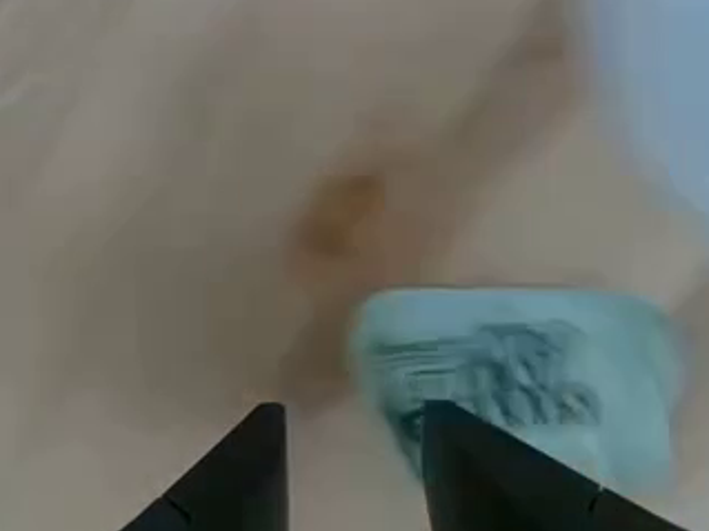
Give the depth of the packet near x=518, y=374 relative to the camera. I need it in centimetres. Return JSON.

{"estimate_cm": 10.9}

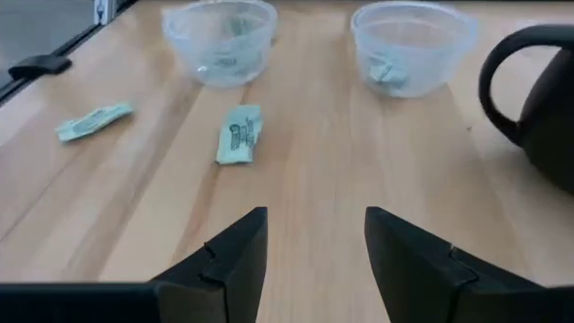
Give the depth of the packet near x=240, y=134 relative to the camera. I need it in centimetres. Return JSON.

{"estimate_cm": 24.7}

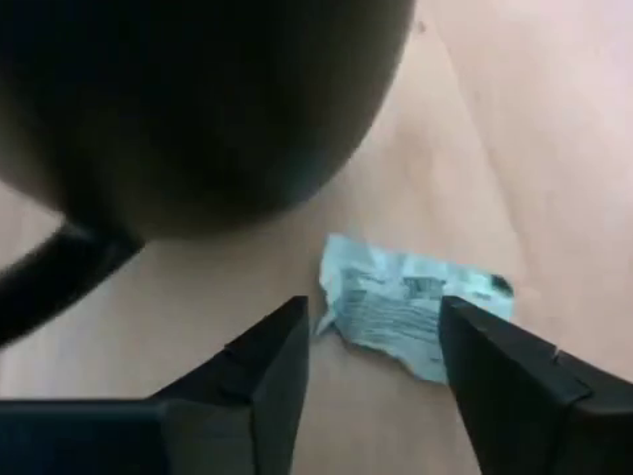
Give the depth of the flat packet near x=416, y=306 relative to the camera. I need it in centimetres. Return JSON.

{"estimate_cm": 11.2}

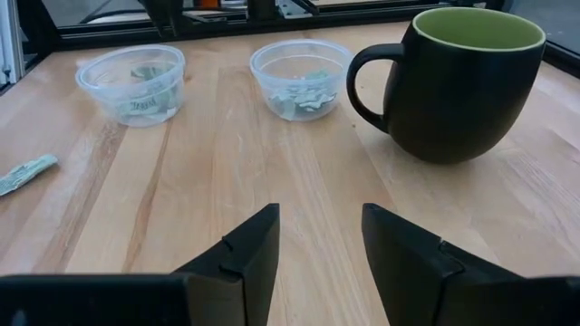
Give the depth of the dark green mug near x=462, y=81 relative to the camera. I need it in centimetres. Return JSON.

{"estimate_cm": 18.9}

